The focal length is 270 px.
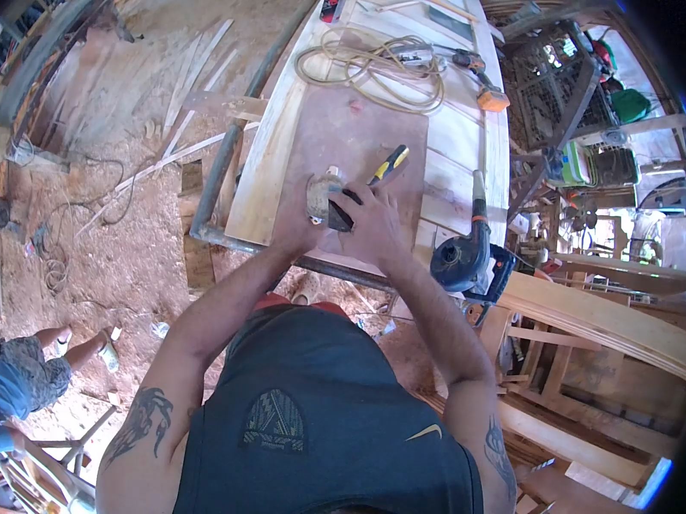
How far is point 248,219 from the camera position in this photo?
22.21 inches

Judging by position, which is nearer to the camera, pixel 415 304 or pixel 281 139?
pixel 415 304

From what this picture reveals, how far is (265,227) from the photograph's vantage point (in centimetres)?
57.2

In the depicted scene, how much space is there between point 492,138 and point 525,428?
5.899ft

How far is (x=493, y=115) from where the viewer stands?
0.76 meters

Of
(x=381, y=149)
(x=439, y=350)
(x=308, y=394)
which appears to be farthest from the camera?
(x=381, y=149)

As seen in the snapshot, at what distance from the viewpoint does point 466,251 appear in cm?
56.8

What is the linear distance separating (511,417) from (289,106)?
2.12 m

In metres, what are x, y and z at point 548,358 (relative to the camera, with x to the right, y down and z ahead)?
(1.399, 0.636, 1.259)

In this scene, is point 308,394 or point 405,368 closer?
point 308,394

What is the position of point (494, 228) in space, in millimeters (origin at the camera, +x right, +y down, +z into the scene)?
(484, -95, 736)

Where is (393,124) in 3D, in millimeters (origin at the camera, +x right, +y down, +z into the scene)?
(148, -367, 661)

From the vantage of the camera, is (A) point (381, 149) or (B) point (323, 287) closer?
(A) point (381, 149)

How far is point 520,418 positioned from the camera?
1247 millimetres

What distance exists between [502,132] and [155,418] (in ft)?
3.82

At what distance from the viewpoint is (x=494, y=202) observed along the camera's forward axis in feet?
2.45

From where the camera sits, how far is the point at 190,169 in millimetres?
962

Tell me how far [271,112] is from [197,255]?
51.7 centimetres

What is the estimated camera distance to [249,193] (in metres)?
0.56

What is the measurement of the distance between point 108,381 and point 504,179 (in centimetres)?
238.0

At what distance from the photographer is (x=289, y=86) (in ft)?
1.94

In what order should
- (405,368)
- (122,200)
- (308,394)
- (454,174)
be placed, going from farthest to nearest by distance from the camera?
(405,368) → (122,200) → (454,174) → (308,394)

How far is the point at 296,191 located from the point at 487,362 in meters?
0.43
